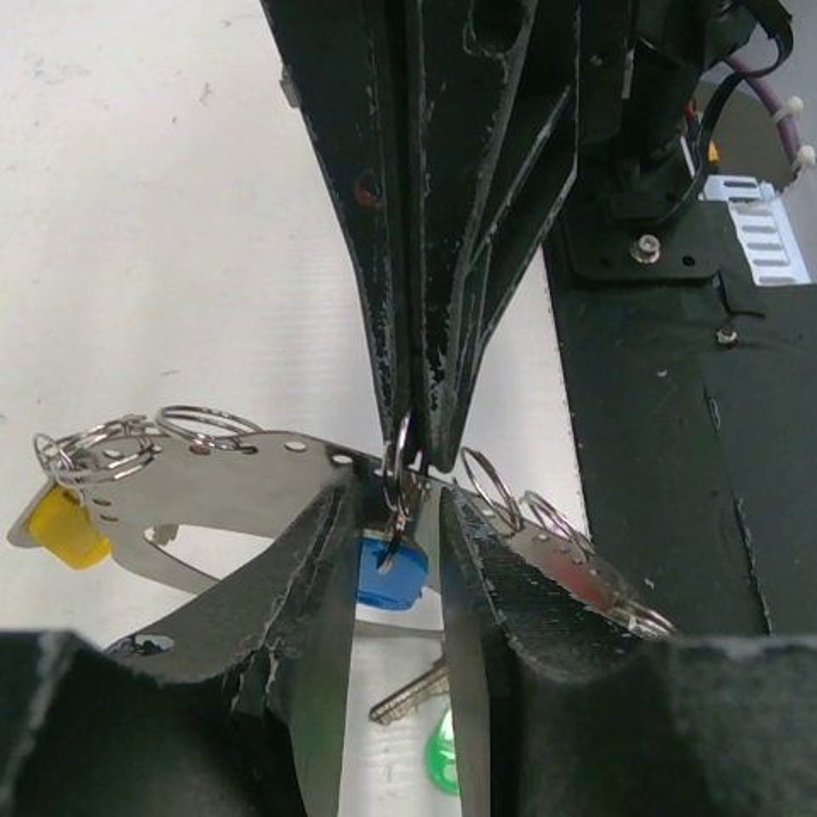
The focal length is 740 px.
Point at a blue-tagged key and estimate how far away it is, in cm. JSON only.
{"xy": [392, 588], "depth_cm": 16.3}
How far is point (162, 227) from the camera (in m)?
0.347
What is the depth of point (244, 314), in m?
0.327
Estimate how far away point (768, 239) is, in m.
0.359
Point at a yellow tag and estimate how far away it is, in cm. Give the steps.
Pixel: (62, 528)
Edges: (39, 501), (98, 560)
Apparent size = sqrt((98 - 39)**2 + (560 - 501)**2) = 83 px
Physical size ~ 1.9 cm
Depth = focal length * physical size / apparent size = 740 * 1.9 / 83 = 16.9 cm
